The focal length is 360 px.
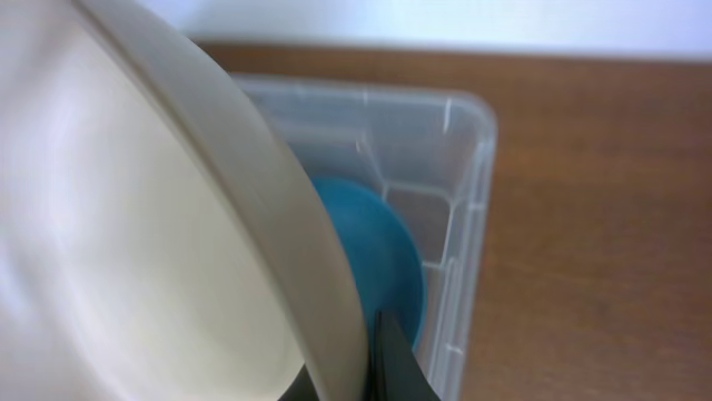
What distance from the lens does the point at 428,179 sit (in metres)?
0.352

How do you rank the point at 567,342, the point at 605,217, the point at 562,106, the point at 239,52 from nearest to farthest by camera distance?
1. the point at 567,342
2. the point at 605,217
3. the point at 562,106
4. the point at 239,52

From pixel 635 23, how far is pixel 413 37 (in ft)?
0.715

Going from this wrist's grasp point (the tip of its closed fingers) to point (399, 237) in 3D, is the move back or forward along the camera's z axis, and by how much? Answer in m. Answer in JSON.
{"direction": "forward", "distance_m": 0.228}

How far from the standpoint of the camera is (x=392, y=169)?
344 mm

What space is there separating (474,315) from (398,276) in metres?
0.075

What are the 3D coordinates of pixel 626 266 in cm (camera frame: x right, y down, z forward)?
(23.6, 5.8, 30.8)

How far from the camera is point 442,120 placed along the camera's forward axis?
0.832 ft

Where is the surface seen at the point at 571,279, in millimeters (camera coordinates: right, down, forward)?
(191, 70, 313)

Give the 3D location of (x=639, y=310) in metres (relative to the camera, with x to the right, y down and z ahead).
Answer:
(0.236, 0.091, 0.294)

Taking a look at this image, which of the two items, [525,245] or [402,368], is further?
[525,245]

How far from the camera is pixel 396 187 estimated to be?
371 mm

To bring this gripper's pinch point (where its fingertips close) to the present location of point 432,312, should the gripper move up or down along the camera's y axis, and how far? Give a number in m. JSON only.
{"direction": "down", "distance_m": 0.065}

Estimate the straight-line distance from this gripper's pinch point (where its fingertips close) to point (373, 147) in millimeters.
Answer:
230

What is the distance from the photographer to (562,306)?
307 mm

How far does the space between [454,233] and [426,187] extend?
5.3 centimetres

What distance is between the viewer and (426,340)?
311 millimetres

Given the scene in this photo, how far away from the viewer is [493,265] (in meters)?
0.330

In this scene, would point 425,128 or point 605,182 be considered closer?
point 425,128

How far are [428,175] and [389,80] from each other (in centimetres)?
14.9

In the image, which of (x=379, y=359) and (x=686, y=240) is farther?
(x=686, y=240)

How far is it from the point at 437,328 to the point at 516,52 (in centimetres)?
31.3

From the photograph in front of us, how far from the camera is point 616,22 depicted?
0.346 metres

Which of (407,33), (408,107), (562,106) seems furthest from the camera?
(407,33)

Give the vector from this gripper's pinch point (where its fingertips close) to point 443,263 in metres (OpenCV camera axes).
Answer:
(0.085, 0.025, 0.242)

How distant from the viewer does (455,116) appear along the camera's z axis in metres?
0.246

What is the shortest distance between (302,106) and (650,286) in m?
0.324
